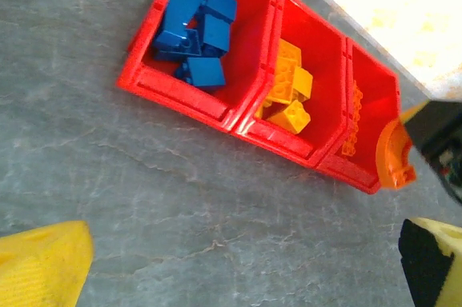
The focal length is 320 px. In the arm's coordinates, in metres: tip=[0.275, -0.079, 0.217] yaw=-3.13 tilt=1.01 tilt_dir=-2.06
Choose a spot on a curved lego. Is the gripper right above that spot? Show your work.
Curved lego: at (397, 173)
Where the gripper would land: (88, 242)
Offset right in the picture ≈ 0.254 m
Offset up in the picture ≈ 0.064 m
Picture right, in the arm's axes = (cos(yaw), sin(yaw)) = (cos(-3.13), sin(-3.13)) = (-1.000, -0.012)
Picture up, in the arm's axes = (-sin(yaw), cos(yaw)) = (0.012, -1.000)
Move = offset right × picture right + offset up × picture up = 0.254 × (-1.000, -0.012) + 0.064 × (0.012, -1.000) = (-0.253, -0.067) m
Target = tip + move = (0.275, -0.079) + (-0.253, -0.067) = (0.022, -0.146) m
Length of the move = √((-0.253)² + (-0.067)²) = 0.262 m
Lined up (within 0.02 m)? 0.262 ≥ 0.02, so no
